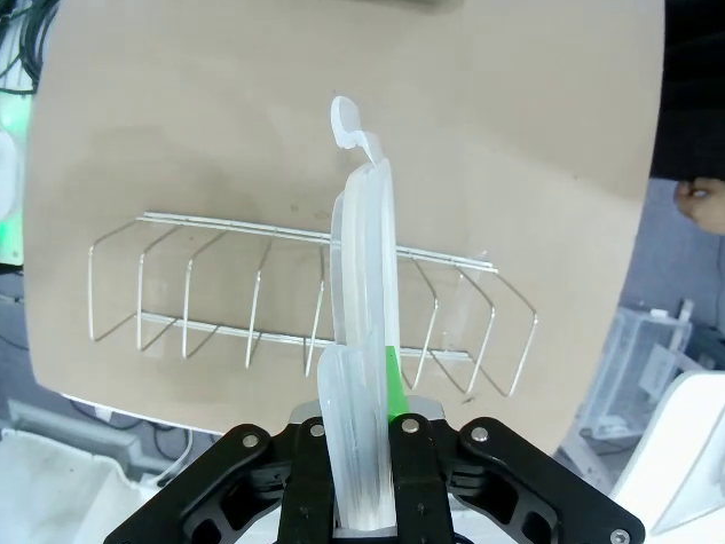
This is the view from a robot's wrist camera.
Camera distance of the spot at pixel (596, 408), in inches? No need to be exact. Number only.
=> 53
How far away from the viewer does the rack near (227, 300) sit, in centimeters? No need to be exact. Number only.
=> 34
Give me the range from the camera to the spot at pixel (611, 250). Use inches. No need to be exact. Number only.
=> 14
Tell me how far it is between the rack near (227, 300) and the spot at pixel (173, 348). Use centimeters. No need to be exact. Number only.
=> 7
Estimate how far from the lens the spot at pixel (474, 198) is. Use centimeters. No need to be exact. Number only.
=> 34
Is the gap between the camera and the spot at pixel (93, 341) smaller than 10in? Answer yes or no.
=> no
